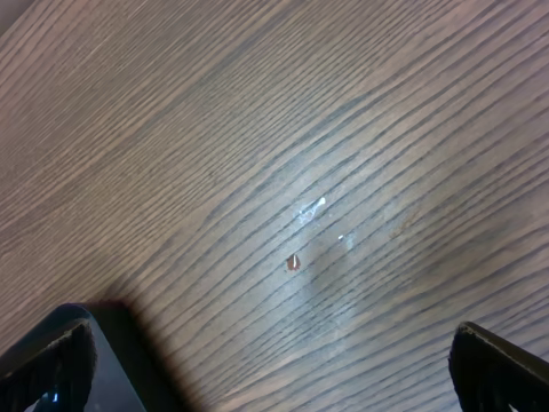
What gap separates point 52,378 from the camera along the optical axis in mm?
77

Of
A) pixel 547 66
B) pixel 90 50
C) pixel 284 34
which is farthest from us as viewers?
pixel 90 50

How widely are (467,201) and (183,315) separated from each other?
211mm

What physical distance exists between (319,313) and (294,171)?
9.8cm

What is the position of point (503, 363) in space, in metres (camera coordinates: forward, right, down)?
(0.075, 0.046, 0.032)

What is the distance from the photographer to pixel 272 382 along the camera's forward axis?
0.848 feet

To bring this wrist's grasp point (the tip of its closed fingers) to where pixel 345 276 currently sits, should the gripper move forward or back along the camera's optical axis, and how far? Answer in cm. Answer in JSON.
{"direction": "forward", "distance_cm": 15.2}

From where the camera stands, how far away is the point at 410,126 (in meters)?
0.24

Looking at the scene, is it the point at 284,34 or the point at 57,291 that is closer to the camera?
the point at 284,34

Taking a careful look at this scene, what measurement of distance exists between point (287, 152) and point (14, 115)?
25.6 centimetres

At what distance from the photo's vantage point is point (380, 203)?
0.24 metres

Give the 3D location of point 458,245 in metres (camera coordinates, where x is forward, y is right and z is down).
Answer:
(0.229, 0.113, 0.024)

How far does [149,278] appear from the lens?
0.29 m

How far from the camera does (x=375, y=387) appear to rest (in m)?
0.24

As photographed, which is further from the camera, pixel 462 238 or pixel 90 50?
pixel 90 50

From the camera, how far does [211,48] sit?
27.8 cm

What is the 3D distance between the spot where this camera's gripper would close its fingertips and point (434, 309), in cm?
17.3

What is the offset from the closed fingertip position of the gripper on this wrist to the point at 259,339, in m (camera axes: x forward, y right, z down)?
(0.167, -0.010, 0.060)

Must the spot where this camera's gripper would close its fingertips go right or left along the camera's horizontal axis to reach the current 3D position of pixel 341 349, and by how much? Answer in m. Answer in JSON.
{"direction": "right", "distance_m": 0.045}

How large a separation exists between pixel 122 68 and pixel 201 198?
0.13 meters

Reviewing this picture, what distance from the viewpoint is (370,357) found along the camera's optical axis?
0.24 m

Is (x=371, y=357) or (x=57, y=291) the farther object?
(x=57, y=291)

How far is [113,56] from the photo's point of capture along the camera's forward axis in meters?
0.30

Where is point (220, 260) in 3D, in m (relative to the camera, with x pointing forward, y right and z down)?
(0.271, -0.040, 0.040)

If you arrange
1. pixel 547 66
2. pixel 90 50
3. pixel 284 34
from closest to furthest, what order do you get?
pixel 547 66
pixel 284 34
pixel 90 50

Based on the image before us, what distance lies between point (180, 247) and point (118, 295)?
68mm

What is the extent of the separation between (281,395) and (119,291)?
0.15 metres
